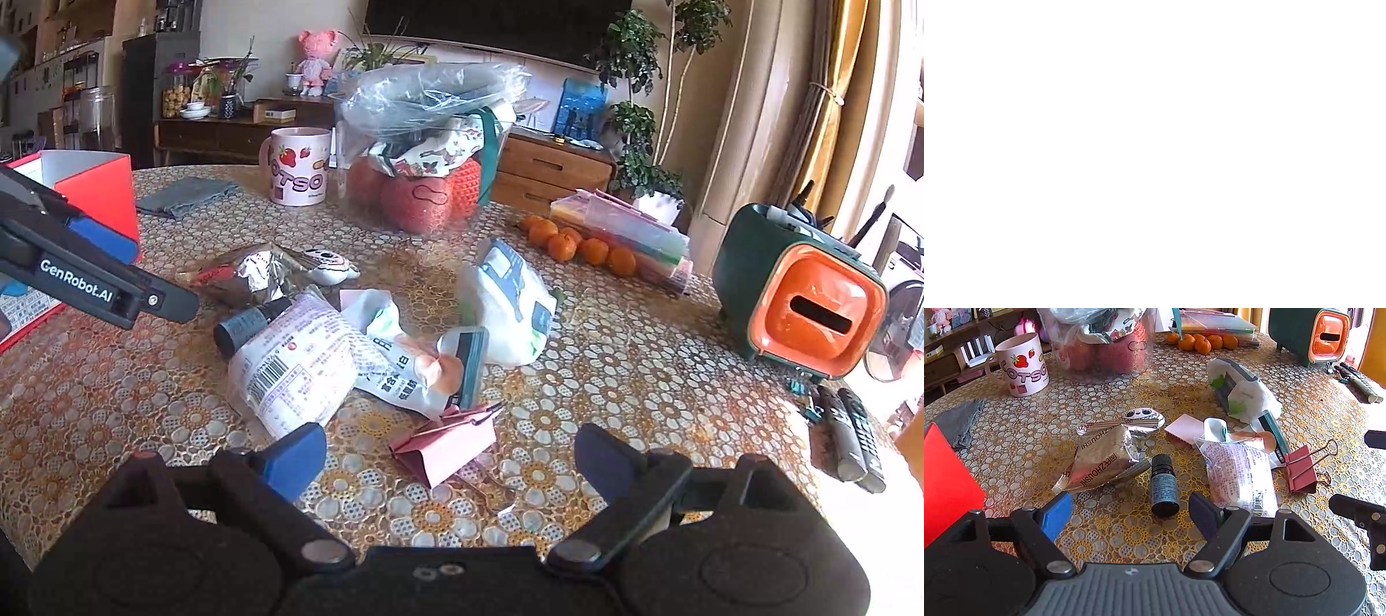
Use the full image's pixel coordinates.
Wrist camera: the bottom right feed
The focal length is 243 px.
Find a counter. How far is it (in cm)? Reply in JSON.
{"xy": [1010, 429], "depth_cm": 32.6}
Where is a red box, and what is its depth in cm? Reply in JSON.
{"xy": [930, 500], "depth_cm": 13.8}
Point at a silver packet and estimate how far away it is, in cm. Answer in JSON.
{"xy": [1101, 462], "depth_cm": 21.5}
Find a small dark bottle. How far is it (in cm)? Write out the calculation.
Location: (1163, 486)
Edges: (1148, 487), (1177, 484)
Size in the image = √((1177 - 1148)² + (487 - 484)²) = 29 px
Physical size ≈ 2.6 cm
Distance from the camera = focal length · physical size / size in the image = 243 · 2.6 / 29 = 21.8 cm
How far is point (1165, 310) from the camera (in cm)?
152.1
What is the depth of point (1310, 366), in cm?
42.6
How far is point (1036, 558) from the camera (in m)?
0.062
